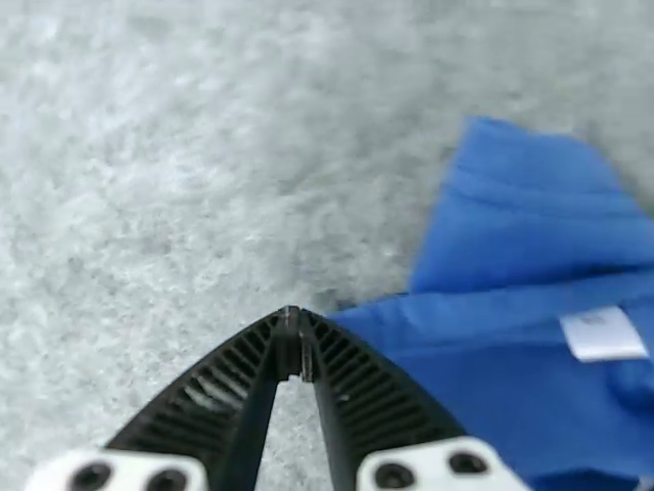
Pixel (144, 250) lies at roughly 12.8 cm from the camera.
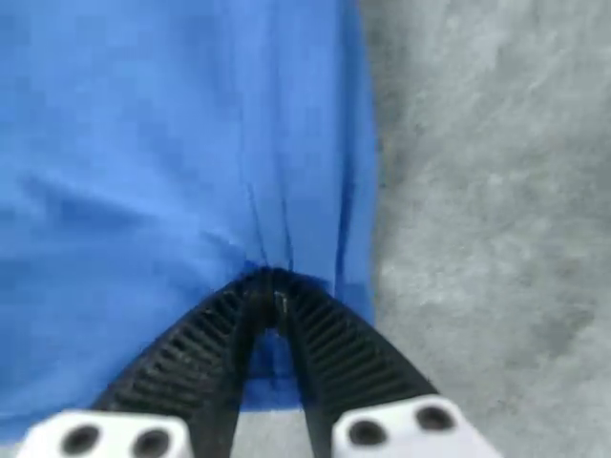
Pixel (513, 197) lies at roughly 11.5 cm from the camera.
